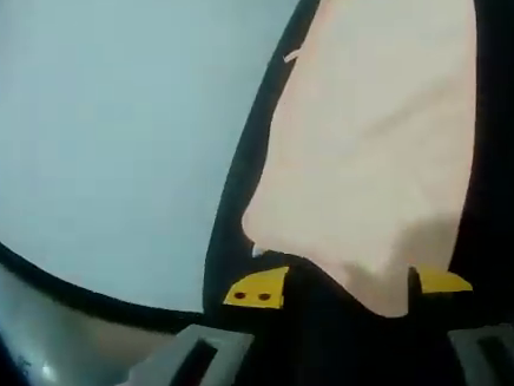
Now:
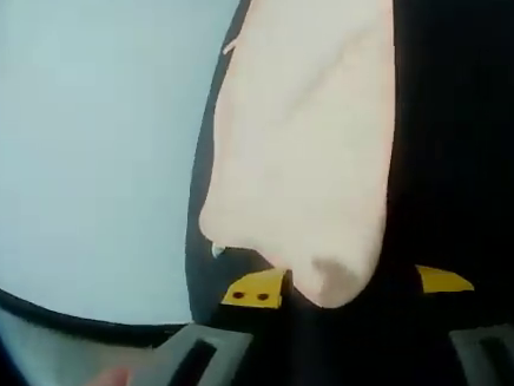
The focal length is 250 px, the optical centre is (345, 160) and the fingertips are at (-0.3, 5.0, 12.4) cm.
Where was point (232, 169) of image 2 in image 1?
[282, 177]
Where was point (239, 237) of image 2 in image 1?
[290, 244]
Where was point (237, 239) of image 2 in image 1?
[287, 245]
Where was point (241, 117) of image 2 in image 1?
[297, 129]
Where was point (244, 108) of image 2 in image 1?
[302, 121]
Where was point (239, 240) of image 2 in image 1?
[290, 246]
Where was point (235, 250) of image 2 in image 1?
[278, 254]
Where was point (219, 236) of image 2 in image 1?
[264, 239]
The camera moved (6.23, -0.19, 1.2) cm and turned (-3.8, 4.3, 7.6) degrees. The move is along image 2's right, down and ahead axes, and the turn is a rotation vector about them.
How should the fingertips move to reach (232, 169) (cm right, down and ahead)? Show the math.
Match in image 1: (282, 177)
Lens distortion: too large to triangulate
Depth ≈ 30.9 cm
Right of the camera ≈ -15.0 cm
Down from the camera ≈ 1.2 cm
From the fingertips = (right, down, depth) - fingertips = (-15.0, 1.2, 30.9) - (-0.3, 5.0, 12.4) = (-14.7, -3.8, 18.5) cm
If I closed now, would that point be between the fingertips? no
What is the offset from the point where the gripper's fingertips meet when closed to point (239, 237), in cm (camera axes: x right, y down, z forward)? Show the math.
Match in image 1: (290, 244)
Lens distortion: too large to triangulate
Depth ≈ 26.5 cm
Right of the camera ≈ -12.4 cm
Down from the camera ≈ 9.1 cm
From the fingertips = (right, down, depth) - fingertips = (-12.4, 9.1, 26.5) - (-0.3, 5.0, 12.4) = (-12.1, 4.1, 14.1) cm
If I closed now, would that point be between the fingertips? no
